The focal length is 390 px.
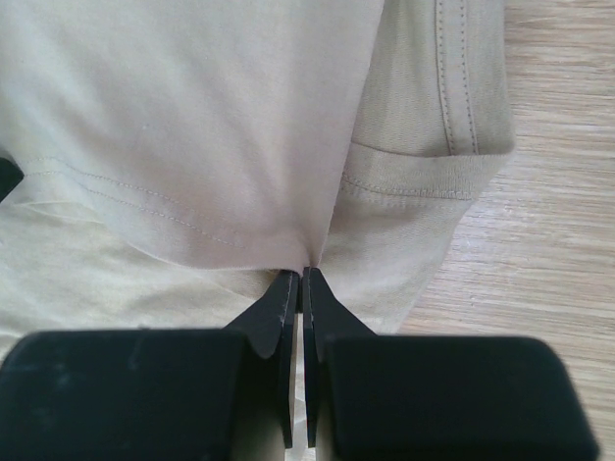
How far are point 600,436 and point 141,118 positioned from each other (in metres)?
0.265

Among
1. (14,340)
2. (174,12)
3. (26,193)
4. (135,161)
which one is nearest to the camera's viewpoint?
(174,12)

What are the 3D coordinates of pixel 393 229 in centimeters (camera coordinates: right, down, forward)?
(3.6, -0.1, 15.8)

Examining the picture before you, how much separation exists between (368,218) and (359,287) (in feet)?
0.108

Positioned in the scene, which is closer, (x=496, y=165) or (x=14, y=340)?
(x=496, y=165)

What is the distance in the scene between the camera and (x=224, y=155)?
157 millimetres

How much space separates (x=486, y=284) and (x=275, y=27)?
5.51 inches

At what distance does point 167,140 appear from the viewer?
160mm

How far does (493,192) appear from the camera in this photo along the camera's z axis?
159 mm

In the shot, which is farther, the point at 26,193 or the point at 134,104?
the point at 26,193

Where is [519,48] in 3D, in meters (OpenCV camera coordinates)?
(0.079, -0.067, 0.141)

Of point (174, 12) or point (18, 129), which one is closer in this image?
point (174, 12)

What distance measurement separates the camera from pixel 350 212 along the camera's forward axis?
164 millimetres

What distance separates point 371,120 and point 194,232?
0.292ft

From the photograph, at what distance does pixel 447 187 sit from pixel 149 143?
0.124 m

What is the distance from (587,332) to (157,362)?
0.664ft

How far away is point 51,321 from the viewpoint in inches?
8.87

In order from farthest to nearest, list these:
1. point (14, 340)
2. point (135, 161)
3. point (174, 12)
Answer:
1. point (14, 340)
2. point (135, 161)
3. point (174, 12)

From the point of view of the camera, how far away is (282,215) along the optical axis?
161 millimetres

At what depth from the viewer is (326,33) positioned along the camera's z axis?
13.7 cm

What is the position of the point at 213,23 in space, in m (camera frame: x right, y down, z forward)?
(-0.035, -0.077, 0.141)

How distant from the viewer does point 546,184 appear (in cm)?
15.5

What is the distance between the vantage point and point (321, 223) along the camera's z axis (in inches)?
6.19
